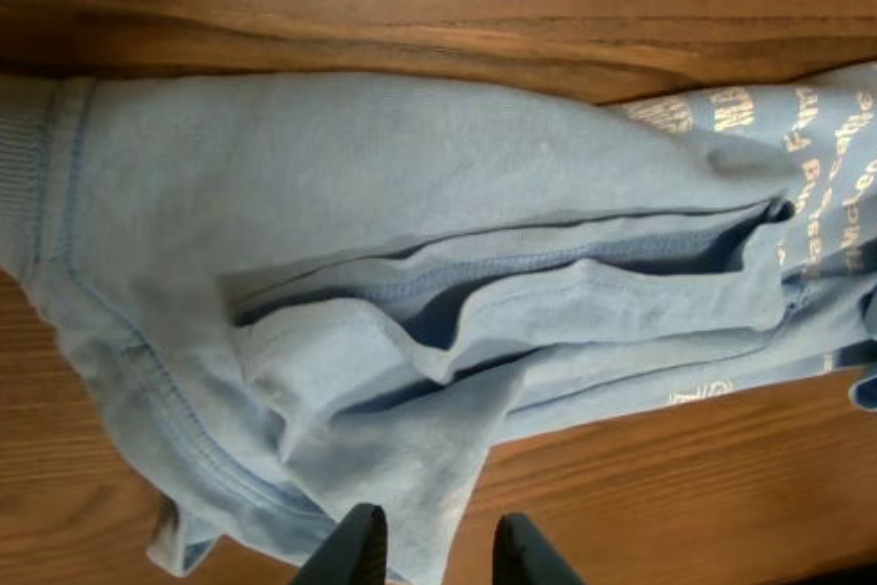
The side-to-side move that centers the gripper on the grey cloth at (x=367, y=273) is 2.2 centimeters to the left.
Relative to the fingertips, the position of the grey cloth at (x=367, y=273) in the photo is higher.
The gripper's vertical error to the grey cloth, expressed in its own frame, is 1.0 centimeters up.
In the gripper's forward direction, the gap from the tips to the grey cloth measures 9.1 centimeters.
